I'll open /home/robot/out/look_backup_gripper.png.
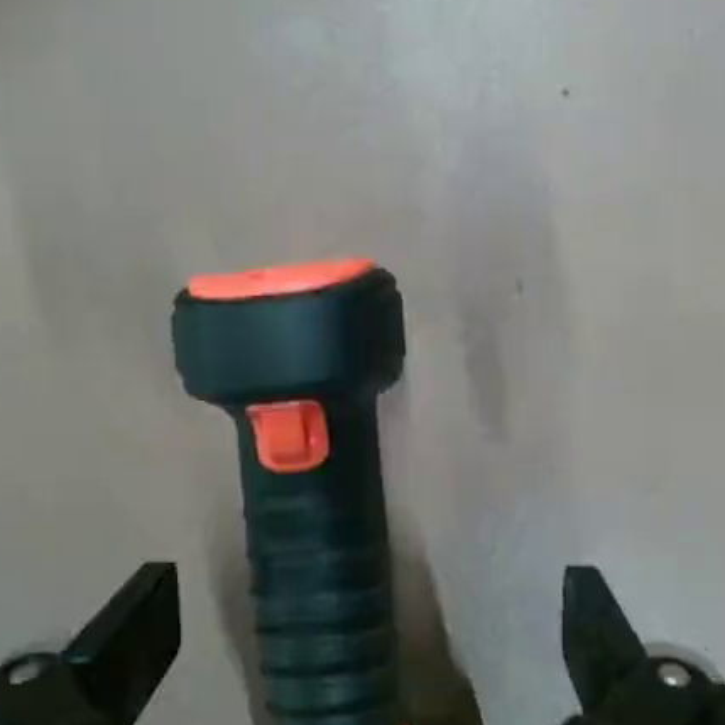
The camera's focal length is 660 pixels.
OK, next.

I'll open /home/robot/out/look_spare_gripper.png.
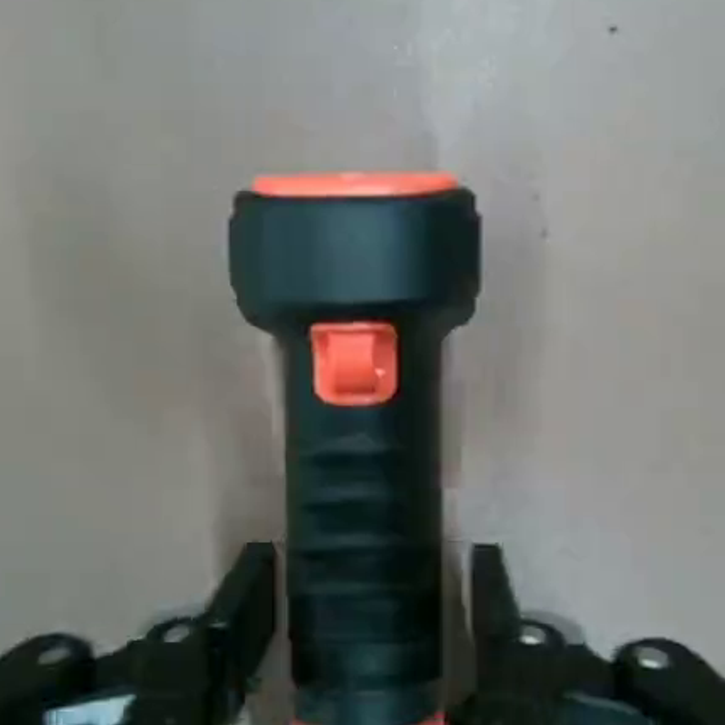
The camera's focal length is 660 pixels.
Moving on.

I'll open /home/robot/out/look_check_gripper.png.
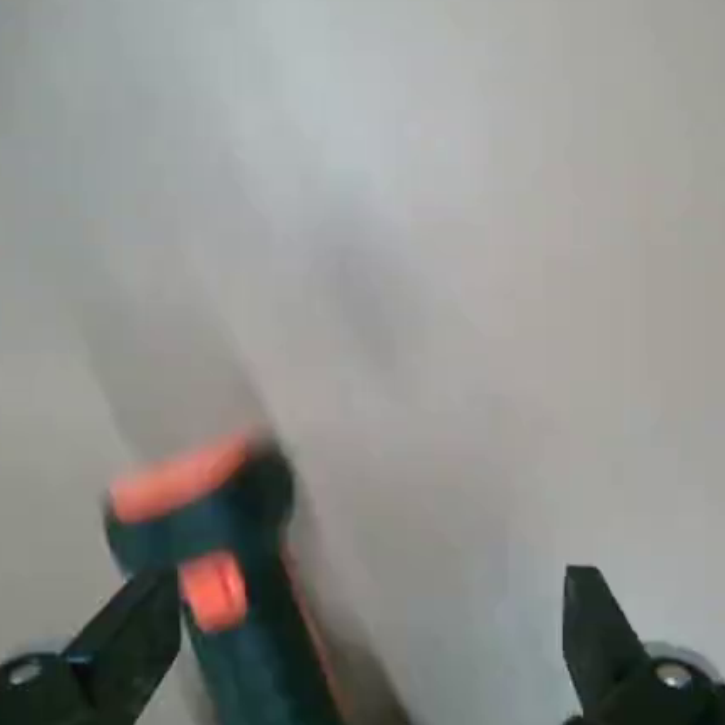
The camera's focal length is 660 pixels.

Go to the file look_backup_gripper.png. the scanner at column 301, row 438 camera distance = 13 centimetres
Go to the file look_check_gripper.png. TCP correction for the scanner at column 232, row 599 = left: 4 centimetres, down: 2 centimetres
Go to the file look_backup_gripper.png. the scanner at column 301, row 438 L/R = left
